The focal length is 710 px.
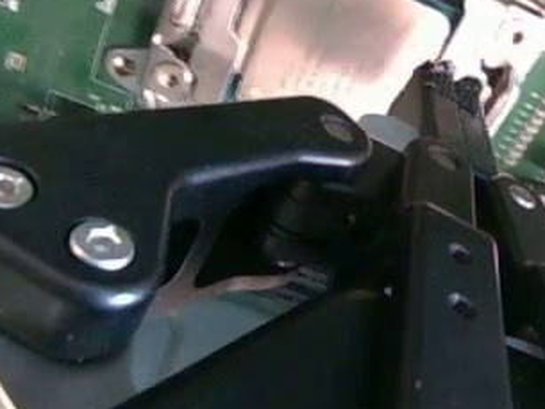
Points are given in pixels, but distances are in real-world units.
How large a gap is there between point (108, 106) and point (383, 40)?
0.247ft

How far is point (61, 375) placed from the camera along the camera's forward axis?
0.074m

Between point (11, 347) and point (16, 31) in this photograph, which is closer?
point (11, 347)

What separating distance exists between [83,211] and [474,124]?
0.090 metres

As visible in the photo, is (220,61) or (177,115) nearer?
(177,115)

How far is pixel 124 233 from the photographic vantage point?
7.8 cm

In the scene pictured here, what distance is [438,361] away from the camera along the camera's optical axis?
0.237 ft

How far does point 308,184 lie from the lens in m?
0.106

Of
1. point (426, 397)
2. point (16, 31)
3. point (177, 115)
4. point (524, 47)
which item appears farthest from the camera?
point (16, 31)

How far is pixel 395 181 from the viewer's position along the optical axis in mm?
114

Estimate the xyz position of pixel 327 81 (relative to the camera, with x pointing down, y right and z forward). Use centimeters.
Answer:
(-3.0, 1.3, 16.8)

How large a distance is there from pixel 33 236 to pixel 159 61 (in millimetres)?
107

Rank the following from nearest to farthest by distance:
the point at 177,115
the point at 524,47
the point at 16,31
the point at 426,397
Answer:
the point at 426,397 → the point at 177,115 → the point at 524,47 → the point at 16,31

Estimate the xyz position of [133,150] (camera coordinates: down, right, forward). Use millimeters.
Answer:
(-7, -17, 90)

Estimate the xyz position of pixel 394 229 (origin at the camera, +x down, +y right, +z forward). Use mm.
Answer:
(4, 17, 101)

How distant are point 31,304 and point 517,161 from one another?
0.458ft

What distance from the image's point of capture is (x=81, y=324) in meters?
0.072

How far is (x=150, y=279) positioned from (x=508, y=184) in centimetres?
7.2

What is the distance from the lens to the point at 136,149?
9.1 cm

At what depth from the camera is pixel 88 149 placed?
0.286 ft

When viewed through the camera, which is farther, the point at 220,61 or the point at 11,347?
the point at 220,61

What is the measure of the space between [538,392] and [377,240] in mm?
33

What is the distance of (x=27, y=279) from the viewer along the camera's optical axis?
0.234 feet
